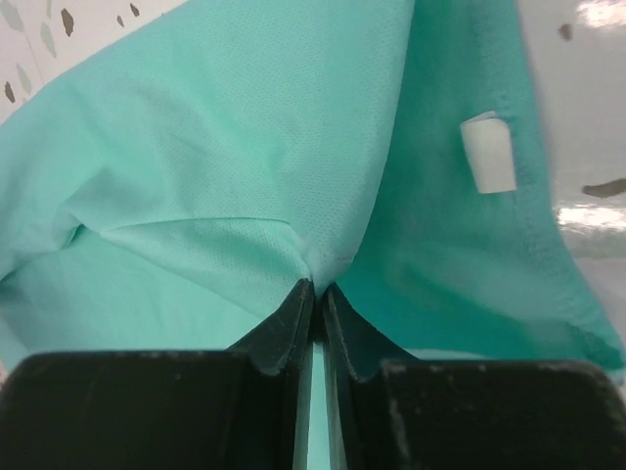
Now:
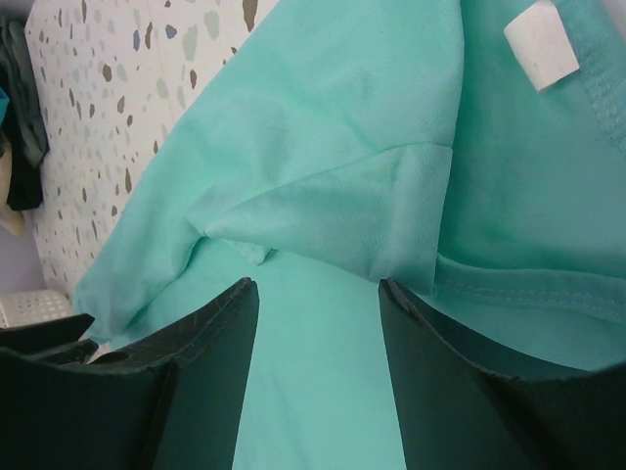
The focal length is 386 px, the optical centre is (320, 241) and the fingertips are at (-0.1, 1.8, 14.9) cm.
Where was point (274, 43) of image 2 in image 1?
[197, 43]
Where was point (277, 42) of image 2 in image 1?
[201, 44]
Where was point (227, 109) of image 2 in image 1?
[129, 97]
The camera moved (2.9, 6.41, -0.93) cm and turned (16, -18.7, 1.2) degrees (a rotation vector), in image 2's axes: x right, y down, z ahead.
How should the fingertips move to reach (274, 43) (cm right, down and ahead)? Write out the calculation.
Match in image 1: (197, 43)
Lens distortion: small
With the camera's turn undone = (197, 43) rotated by (-16, 18.7, -1.2) degrees = (330, 172)
Parallax in y = 172 - 43 = 129 px
Pixels from centre = 172 - 241 = -69 px
Depth = (focal length · move down - pixels from centre · move ahead) / parallax = (386 · 6.41 - (-69) · (-0.93)) / 129 = (2474.26 - 64.17) / 129 = 2410.09 / 129 = 18.7 cm
Right of the camera = (x - centre x) · depth / focal length = (274 - 320) · 18.7 / 386 = -2.2 cm
Down from the camera = (y - centre y) · depth / focal length = (43 - 241) · 18.7 / 386 = -9.6 cm
Offset = (right, down, depth) - fingertips = (-2.2, -9.6, 18.7) - (-0.1, 1.8, 14.9) = (-2.1, -11.4, 3.8) cm
If I closed now, would that point be between the fingertips? no
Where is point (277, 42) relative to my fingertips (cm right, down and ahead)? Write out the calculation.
Match in image 1: (201, 44)
Lens distortion: small
With the camera's turn undone = (201, 44) rotated by (-16, 18.7, -1.2) degrees = (333, 173)
Parallax in y = 173 - 42 = 131 px
Pixels from centre = 173 - 241 = -68 px
Depth = (focal length · move down - pixels from centre · move ahead) / parallax = (386 · 6.41 - (-68) · (-0.93)) / 131 = (2474.26 - 63.24) / 131 = 2411.02 / 131 = 18.4 cm
Right of the camera = (x - centre x) · depth / focal length = (277 - 320) · 18.4 / 386 = -2.0 cm
Down from the camera = (y - centre y) · depth / focal length = (42 - 241) · 18.4 / 386 = -9.5 cm
Offset = (right, down, depth) - fingertips = (-2.0, -9.5, 18.4) - (-0.1, 1.8, 14.9) = (-1.9, -11.3, 3.5) cm
If I closed now, would that point be between the fingertips? no
